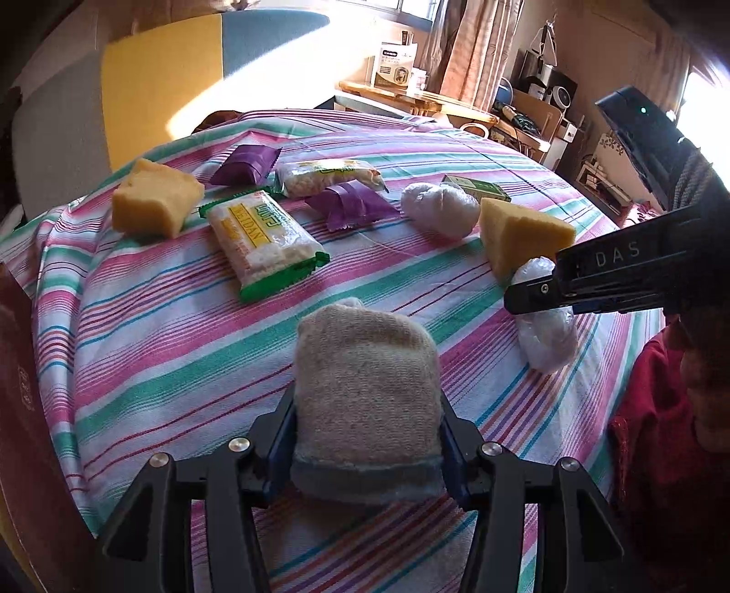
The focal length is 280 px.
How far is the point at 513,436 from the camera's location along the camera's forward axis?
12.0 centimetres

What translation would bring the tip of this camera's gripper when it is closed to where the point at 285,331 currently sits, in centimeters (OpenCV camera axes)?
(-4.1, -2.9, 1.3)

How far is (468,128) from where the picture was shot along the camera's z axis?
0.836m

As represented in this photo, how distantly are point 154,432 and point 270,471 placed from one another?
74 millimetres

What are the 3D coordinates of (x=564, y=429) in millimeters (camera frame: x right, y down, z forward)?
(117, 64, 124)

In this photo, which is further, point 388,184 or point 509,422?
point 388,184

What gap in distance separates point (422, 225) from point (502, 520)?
0.734ft

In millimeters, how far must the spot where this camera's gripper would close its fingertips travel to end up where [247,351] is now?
61

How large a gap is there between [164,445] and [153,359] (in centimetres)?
4.7

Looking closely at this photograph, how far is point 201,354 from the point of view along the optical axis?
0.125 m

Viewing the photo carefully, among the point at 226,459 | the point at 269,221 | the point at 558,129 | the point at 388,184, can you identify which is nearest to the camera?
the point at 226,459

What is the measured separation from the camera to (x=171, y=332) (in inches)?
5.02

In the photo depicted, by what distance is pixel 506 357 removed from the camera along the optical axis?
15.2 centimetres

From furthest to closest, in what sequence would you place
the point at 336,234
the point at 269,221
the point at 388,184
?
the point at 388,184
the point at 336,234
the point at 269,221

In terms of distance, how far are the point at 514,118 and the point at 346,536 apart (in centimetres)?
191.6

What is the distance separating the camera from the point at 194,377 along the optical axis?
0.382 ft

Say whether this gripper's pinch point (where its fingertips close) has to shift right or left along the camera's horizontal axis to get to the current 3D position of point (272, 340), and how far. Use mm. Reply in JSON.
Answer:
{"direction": "left", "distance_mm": 46}

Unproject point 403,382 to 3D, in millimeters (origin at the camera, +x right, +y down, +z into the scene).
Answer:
(14, 22, 93)

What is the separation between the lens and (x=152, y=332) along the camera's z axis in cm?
12.5

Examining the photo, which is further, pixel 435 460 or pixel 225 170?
pixel 225 170

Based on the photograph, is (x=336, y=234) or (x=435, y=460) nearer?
(x=435, y=460)

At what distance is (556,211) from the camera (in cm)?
33.8

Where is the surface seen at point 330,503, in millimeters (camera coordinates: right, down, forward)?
(-13, 73, 93)

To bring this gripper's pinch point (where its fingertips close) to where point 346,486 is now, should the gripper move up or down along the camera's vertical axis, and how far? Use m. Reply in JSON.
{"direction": "down", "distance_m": 0.021}

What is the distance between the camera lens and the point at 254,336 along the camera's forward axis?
138 millimetres

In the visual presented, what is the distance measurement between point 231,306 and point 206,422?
0.068 m

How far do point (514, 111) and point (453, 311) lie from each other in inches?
73.97
